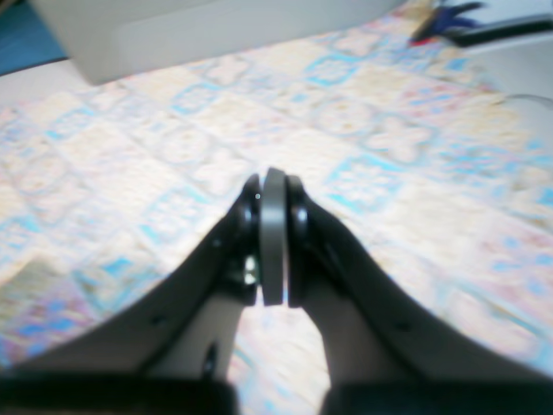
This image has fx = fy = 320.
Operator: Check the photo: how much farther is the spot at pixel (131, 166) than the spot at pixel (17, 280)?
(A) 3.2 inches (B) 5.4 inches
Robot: A
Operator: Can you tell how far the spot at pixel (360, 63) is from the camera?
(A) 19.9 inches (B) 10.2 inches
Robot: A
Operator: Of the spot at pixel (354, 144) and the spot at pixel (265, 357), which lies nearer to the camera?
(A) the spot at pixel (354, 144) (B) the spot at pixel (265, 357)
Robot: B
